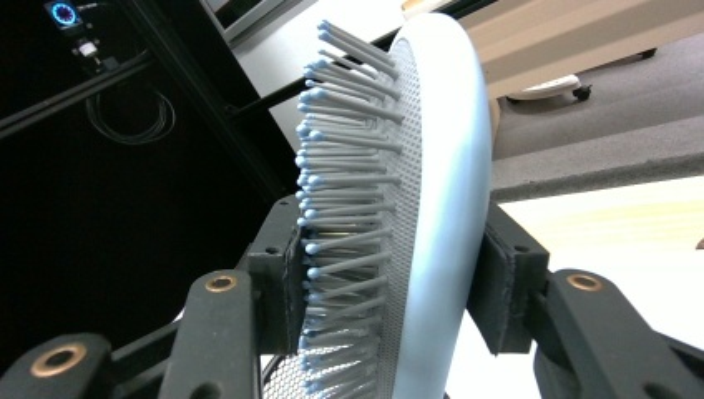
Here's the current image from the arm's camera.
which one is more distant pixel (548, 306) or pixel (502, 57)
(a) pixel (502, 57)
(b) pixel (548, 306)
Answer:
a
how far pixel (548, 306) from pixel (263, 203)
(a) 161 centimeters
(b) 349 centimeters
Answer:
a
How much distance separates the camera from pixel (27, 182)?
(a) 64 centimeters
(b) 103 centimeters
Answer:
b
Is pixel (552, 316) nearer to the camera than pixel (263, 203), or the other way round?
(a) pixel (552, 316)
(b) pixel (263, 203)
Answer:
a
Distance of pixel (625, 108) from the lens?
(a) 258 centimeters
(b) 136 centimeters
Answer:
b
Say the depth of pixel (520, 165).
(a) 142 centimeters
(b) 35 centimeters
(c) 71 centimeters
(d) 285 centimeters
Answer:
a
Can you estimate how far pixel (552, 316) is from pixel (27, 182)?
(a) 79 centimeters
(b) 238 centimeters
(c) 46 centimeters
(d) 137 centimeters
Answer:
d
